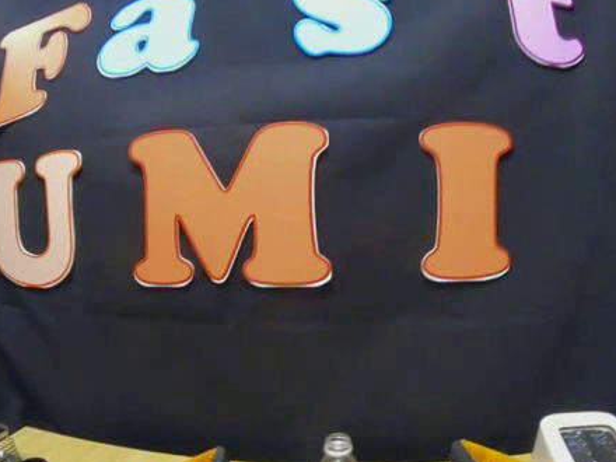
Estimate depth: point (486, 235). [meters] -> 0.728 meters.
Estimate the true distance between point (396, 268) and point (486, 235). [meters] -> 0.171 meters.
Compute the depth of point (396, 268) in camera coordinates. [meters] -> 0.732 meters.
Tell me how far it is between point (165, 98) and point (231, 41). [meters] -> 0.172 meters.
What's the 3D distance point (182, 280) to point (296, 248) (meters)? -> 0.208 meters.
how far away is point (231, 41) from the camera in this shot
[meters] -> 0.767 meters.
